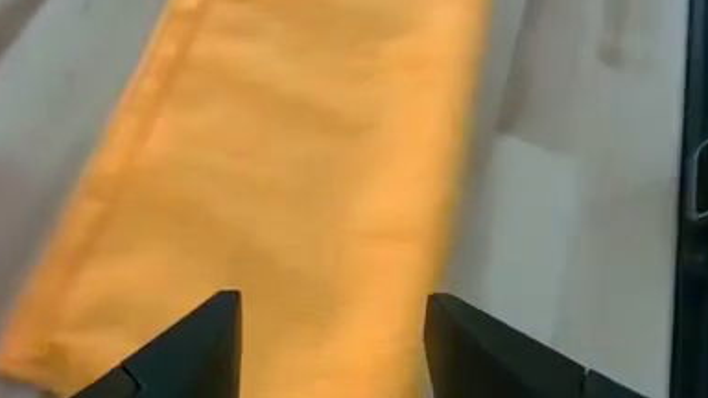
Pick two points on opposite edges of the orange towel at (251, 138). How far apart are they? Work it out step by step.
Real size ≈ 15.4 cm
Opposite edges: (122, 101), (453, 197)
Size in the image = √((453 - 122)² + (197 - 101)²) = 345 px
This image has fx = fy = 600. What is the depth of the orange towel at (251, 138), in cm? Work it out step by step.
Distance from the camera = focal length × real size / size in the image = 600 × 15.4 / 345 = 26.8 cm
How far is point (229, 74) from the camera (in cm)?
28.0
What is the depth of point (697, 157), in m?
0.282
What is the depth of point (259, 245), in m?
0.245
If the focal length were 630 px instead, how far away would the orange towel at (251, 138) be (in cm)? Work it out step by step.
Distance from the camera = focal length × real size / size in the image = 630 × 15.4 / 345 = 28.1 cm
